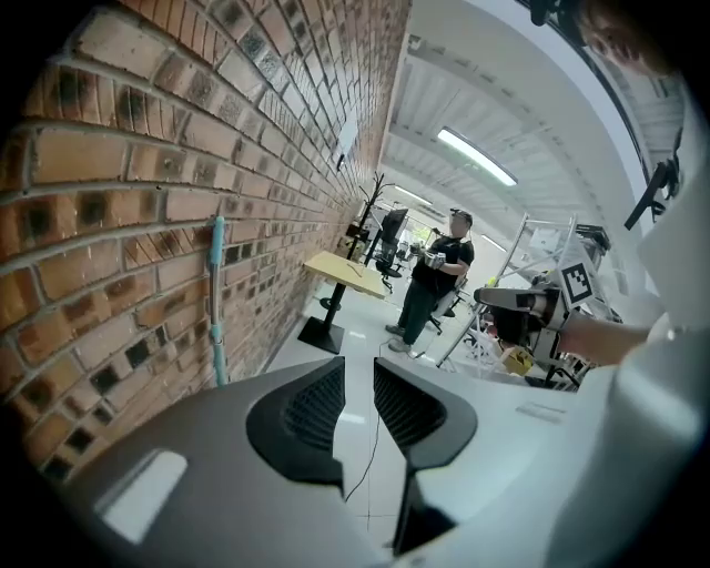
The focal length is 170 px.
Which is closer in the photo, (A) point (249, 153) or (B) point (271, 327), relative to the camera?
(A) point (249, 153)

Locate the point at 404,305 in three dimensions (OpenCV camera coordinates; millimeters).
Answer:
(609, 339, 2092)

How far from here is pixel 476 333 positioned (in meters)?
1.53

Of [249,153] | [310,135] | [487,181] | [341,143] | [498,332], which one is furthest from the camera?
[487,181]

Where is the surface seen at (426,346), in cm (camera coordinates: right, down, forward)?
(97.1, 94.4, 214.9)

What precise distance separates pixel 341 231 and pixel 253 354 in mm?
1923

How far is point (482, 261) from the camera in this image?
4220mm

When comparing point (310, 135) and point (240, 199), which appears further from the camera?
point (310, 135)

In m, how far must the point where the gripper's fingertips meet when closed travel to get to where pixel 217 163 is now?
0.38

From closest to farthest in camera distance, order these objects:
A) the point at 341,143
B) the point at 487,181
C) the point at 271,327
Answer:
the point at 341,143, the point at 271,327, the point at 487,181

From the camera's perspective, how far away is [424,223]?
14.282ft

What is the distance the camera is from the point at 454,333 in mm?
2888

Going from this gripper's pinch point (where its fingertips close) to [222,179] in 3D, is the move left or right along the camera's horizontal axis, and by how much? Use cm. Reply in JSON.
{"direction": "left", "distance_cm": 26.7}

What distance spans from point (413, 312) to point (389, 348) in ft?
1.64

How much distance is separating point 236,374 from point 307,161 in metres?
0.95

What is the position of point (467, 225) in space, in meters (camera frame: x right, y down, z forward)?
(1.139, -0.552, 1.502)

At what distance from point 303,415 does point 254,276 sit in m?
0.58

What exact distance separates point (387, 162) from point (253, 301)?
4298 millimetres

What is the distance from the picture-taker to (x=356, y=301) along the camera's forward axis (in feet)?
8.59

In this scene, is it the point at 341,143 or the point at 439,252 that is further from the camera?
the point at 439,252

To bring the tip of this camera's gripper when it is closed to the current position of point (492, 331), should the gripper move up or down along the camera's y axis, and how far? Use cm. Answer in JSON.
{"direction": "down", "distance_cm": 3.8}

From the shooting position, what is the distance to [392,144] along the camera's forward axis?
9.550ft

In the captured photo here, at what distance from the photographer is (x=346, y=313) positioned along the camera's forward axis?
2.19 m

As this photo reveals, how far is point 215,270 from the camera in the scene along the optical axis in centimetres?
30.2

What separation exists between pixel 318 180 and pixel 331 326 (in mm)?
1430

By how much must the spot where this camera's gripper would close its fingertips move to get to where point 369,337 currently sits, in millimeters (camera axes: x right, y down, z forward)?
(143, 628, 1770)

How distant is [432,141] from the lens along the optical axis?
7.045ft
